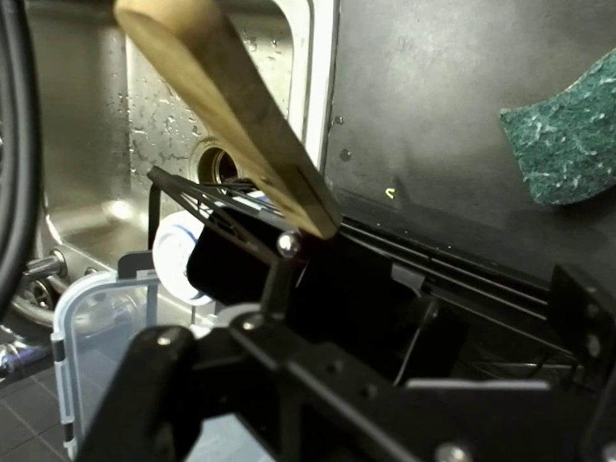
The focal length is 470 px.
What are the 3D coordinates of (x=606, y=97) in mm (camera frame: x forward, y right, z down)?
(262, 173, -77)

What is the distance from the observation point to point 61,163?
0.784 metres

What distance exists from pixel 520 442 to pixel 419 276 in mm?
165

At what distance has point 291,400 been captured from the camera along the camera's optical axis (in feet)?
0.312

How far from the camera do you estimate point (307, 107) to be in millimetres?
423

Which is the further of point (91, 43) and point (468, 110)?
point (91, 43)

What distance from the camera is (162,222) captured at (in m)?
0.355

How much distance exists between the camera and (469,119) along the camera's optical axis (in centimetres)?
33.8

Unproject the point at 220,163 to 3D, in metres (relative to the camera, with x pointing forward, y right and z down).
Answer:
(0.756, -0.138, -0.107)

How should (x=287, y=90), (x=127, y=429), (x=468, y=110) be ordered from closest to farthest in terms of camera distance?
(x=127, y=429), (x=468, y=110), (x=287, y=90)

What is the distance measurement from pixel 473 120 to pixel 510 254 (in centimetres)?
10.2

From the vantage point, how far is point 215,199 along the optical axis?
0.305 m

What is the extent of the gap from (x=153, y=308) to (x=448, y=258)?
0.842 ft

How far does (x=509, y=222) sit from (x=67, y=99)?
0.699 metres

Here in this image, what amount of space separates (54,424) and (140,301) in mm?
310

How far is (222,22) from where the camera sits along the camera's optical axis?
0.114m

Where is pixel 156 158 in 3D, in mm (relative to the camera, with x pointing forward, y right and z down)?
(789, -247, -118)

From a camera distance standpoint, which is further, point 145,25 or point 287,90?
point 287,90

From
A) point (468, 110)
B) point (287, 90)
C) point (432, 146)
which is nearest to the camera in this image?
point (468, 110)

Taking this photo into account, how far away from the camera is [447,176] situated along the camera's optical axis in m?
0.357

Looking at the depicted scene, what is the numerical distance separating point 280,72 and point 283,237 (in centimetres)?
42.9

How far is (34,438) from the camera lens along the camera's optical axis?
22.89 inches

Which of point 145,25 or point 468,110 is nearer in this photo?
point 145,25
